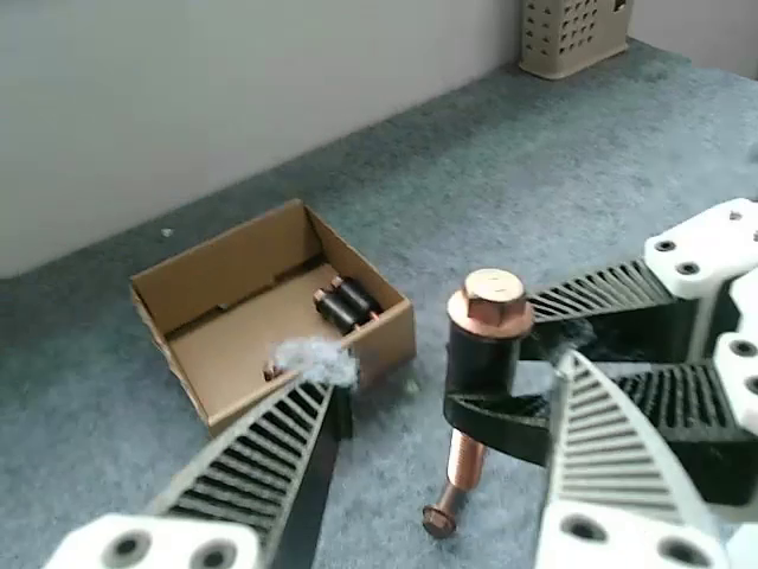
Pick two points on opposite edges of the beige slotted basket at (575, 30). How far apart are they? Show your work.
Actual span ~ 14.4 cm
Opposite edges: (521, 39), (627, 39)
Span in pixels = 627 - 521 = 106 px
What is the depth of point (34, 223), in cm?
48.4
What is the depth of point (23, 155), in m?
0.45
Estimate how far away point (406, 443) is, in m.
0.34
